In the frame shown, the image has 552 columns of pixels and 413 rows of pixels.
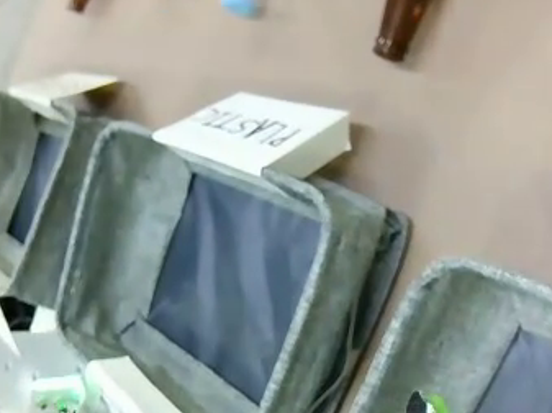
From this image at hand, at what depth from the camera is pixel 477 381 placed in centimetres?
37.0

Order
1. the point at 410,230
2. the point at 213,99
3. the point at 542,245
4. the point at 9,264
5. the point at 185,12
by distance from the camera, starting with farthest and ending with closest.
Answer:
the point at 9,264, the point at 185,12, the point at 213,99, the point at 410,230, the point at 542,245

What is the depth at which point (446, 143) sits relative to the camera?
1.426 feet

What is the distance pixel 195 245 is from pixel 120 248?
0.089 m

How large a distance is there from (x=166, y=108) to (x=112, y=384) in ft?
1.009

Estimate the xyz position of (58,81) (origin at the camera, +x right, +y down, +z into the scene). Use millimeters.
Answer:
(-274, -166, 725)

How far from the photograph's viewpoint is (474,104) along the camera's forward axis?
0.427 meters

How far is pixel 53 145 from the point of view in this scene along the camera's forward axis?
2.569ft

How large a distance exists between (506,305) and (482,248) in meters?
0.052

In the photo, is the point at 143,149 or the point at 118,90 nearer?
the point at 143,149

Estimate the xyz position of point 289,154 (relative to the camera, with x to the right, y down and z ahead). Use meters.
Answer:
(0.009, -0.036, 0.420)

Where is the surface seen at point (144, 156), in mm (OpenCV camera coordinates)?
(-127, -50, 576)

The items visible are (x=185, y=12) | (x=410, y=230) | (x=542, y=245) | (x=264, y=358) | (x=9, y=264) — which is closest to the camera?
(x=542, y=245)

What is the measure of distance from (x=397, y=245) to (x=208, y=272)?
187 mm

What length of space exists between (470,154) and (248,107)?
0.615ft

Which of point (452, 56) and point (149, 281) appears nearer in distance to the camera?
point (452, 56)

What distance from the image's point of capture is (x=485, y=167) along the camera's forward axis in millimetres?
412

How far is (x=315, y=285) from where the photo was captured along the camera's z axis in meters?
0.365

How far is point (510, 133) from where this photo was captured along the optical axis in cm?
40.5

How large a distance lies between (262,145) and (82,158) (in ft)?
0.849

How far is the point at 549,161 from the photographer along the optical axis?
15.08 inches

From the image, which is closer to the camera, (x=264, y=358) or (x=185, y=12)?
(x=264, y=358)

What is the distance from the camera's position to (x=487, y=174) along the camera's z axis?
0.411 metres
